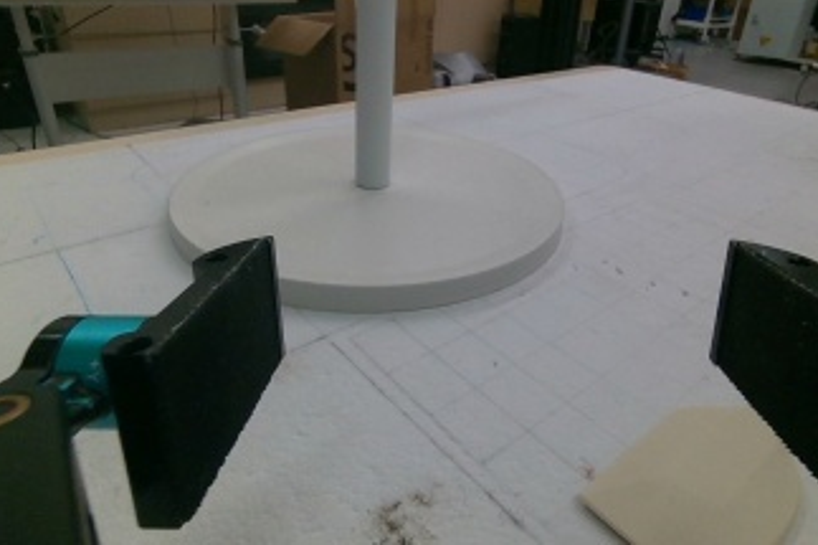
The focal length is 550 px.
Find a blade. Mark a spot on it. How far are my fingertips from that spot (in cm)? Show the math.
Where the fingertips would meet: at (490, 277), depth ≈ 11.4 cm
Blade: at (697, 490), depth ≈ 15.6 cm
Ahead = object depth - fingertip depth = 15.6 - 11.4 = 4.2 cm
Right of the fingertips ≈ 6.3 cm
Down from the fingertips ≈ 6.4 cm
Distance = sqrt(ahead^2 + right^2 + down^2) = sqrt(4.2^2 + 6.3^2 + 6.4^2) = 9.9 cm
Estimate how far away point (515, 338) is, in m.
0.212
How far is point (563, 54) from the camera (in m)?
1.573
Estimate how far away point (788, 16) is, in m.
4.593
